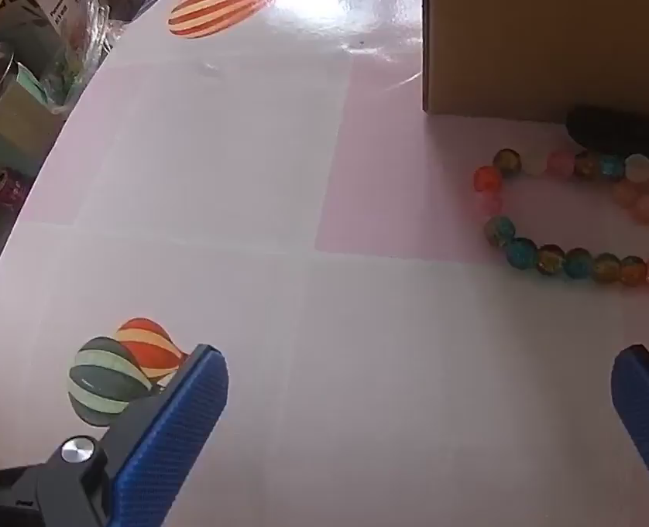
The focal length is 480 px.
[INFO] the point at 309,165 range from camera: 16.4 centimetres.
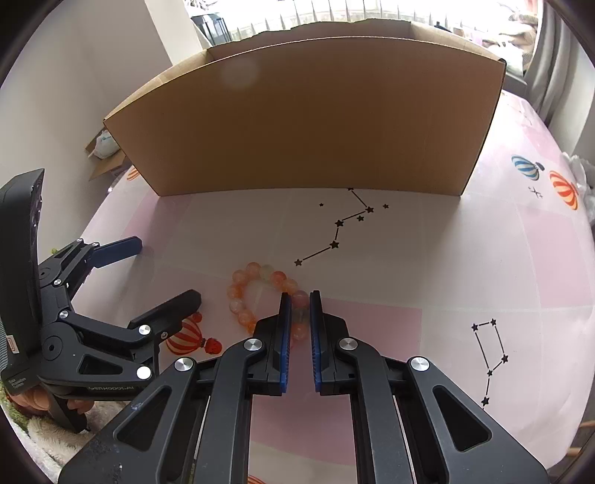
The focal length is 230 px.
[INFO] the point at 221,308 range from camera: 15.8 centimetres.
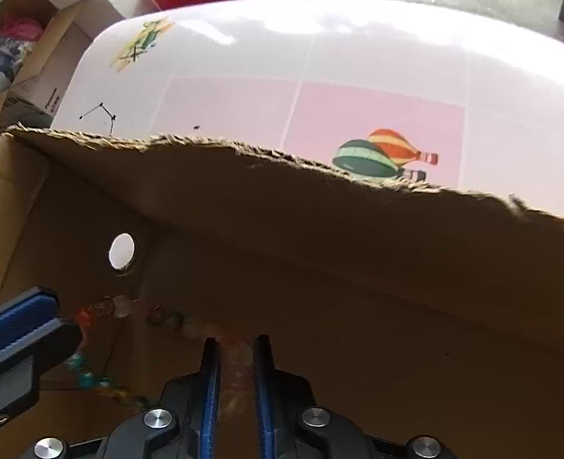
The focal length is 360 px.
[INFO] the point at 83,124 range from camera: 30.4 centimetres.
